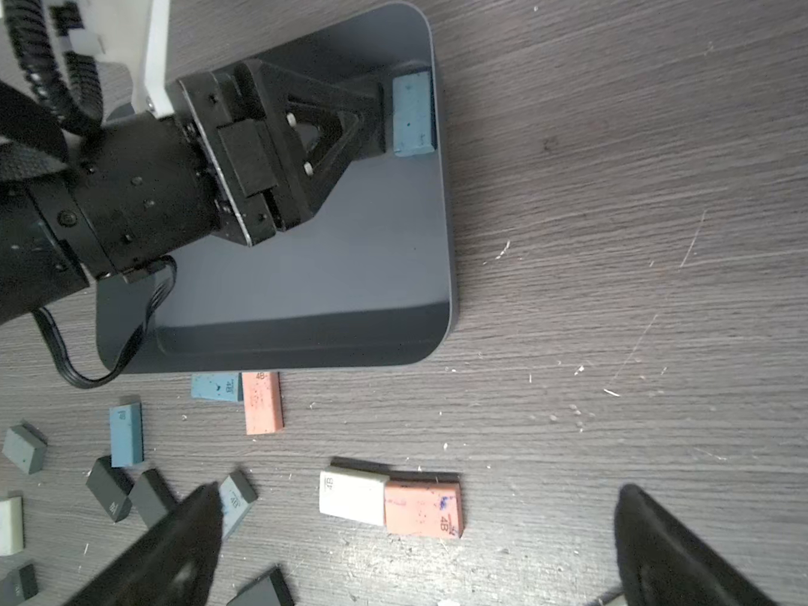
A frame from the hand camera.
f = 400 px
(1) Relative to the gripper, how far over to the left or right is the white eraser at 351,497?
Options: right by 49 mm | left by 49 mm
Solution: left by 49 mm
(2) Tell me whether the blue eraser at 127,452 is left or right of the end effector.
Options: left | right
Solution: left
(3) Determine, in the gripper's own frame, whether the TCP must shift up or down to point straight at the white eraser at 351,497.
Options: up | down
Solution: down
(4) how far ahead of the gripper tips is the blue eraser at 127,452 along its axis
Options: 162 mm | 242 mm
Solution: 162 mm
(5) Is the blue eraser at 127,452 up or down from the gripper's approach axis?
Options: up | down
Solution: down
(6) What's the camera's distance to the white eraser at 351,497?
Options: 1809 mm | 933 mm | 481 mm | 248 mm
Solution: 248 mm
